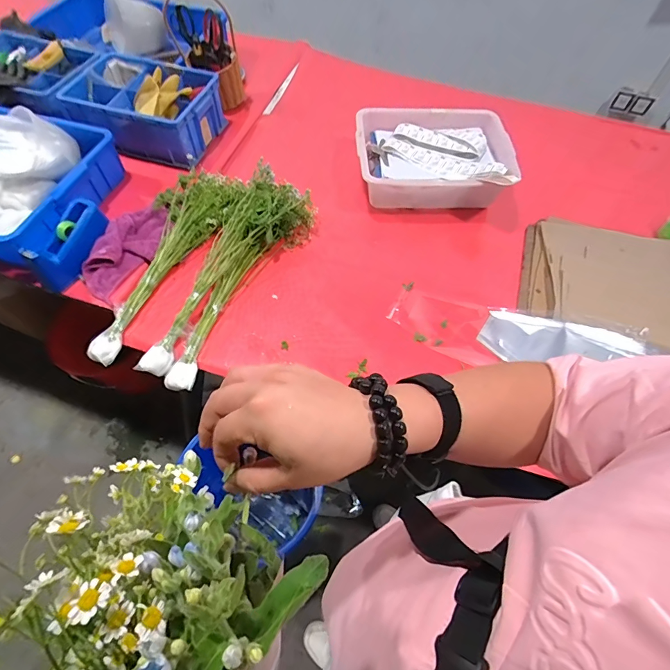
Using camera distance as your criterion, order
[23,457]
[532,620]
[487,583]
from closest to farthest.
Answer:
[532,620] < [487,583] < [23,457]

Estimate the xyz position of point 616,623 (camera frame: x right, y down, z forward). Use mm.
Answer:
(135, 138, 187)

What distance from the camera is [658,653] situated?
0.169 meters

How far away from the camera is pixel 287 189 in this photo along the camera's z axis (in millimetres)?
929

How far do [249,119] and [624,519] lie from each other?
138.2 centimetres

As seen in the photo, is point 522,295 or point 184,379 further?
point 522,295

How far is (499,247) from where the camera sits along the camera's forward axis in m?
1.071

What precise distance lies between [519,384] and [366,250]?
754 millimetres

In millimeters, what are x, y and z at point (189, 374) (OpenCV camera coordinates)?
(-288, 79, 775)

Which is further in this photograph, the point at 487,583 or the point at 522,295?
the point at 522,295

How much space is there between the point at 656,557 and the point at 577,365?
0.181 metres

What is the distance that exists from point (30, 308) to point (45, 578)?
5.582 feet

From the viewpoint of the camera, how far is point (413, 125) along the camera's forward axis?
1.107 metres

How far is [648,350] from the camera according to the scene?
0.801 meters

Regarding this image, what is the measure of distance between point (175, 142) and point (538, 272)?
39.01 inches

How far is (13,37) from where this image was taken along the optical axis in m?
1.202

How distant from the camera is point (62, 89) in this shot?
1033 millimetres

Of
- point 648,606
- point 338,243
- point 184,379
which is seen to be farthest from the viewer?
point 338,243

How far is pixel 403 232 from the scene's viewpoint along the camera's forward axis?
110.3 centimetres

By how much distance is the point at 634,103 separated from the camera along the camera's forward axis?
2.057m

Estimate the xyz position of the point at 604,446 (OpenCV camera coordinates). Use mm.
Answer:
(200, 83, 291)

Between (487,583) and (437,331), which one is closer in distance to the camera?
(487,583)

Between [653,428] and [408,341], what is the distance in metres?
0.615
